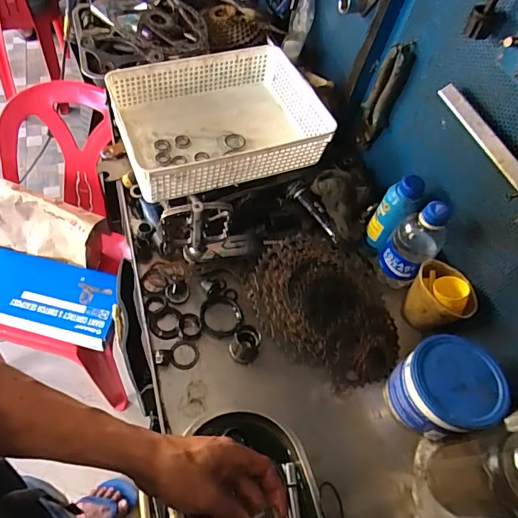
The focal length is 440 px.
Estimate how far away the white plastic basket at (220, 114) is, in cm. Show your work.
Endpoints: (122, 143), (319, 98)
Actual size: about 34.8 cm
Apparent size = sqrt((319 - 122)^2 + (143 - 98)^2) = 202 px
Depth = focal length * actual size / apparent size = 440 * 34.8 / 202 = 75.8 cm
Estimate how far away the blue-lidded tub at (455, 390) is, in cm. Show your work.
Endpoints: (385, 386), (508, 385)
Actual size: about 15.0 cm
Apparent size = sqrt((508 - 385)^2 + (386 - 385)^2) = 123 px
Depth = focal length * actual size / apparent size = 440 * 15.0 / 123 = 53.7 cm
